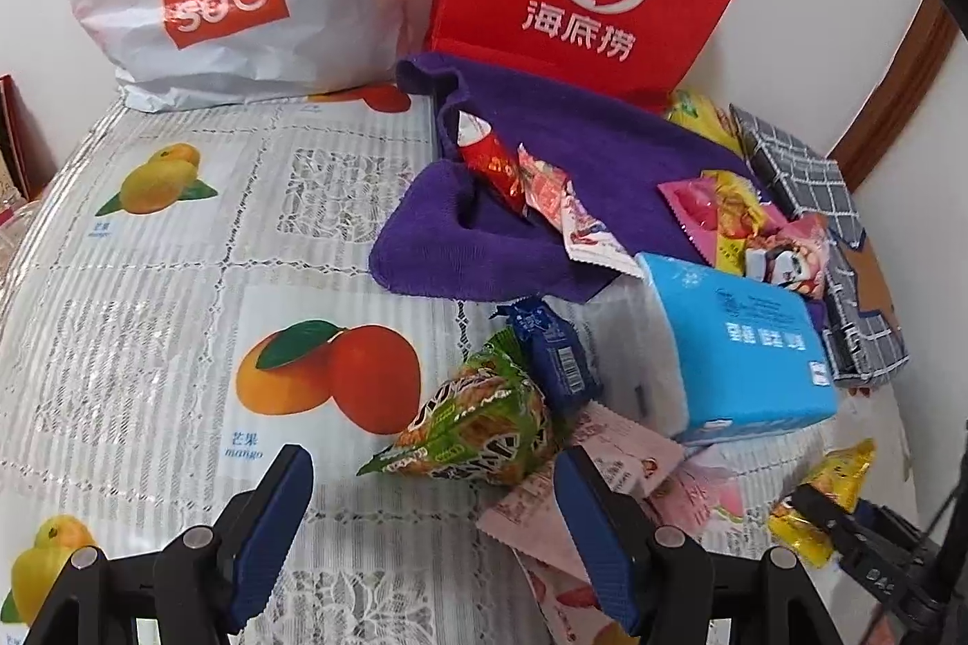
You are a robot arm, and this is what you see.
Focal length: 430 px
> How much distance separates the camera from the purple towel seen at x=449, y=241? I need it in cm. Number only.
18.8
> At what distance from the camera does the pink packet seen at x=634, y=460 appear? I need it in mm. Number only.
149
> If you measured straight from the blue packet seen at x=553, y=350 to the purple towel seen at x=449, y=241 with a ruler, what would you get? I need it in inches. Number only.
2.6
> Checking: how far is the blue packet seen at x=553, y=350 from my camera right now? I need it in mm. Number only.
180
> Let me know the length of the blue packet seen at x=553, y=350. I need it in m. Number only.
0.057
